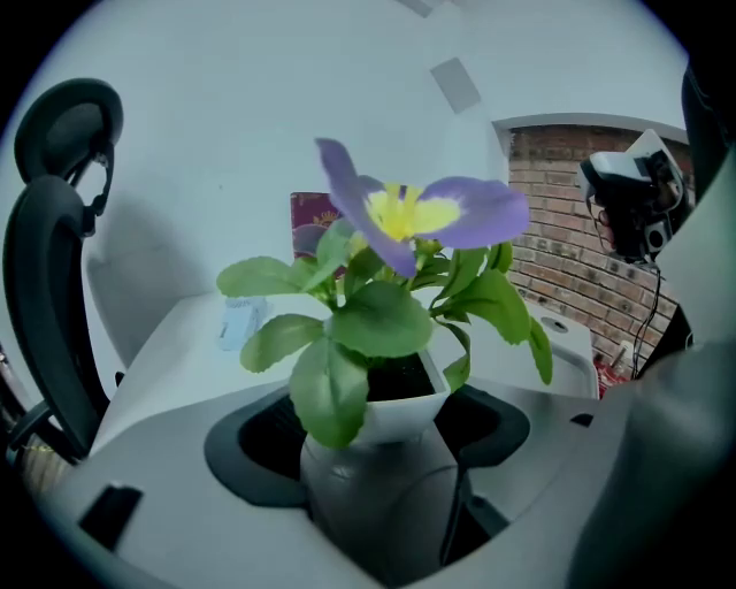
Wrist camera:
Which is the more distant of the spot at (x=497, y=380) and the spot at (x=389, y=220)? spot at (x=497, y=380)
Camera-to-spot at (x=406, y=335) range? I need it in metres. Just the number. 0.067
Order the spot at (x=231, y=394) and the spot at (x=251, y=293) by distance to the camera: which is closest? spot at (x=251, y=293)
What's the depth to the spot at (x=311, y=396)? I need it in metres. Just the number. 0.068
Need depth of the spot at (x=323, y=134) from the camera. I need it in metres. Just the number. 0.353
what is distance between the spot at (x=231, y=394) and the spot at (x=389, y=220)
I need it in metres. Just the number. 0.210
